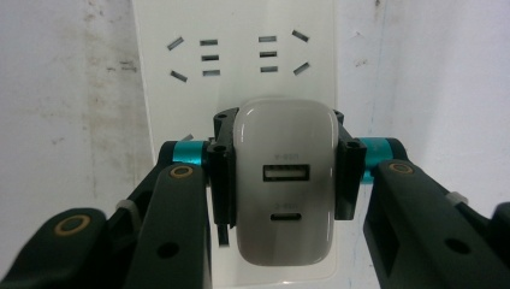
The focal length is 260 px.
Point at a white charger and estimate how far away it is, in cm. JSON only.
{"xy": [285, 129], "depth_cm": 9.1}
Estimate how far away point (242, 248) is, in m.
0.099
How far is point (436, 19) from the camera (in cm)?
13.9
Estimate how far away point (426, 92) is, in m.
0.146
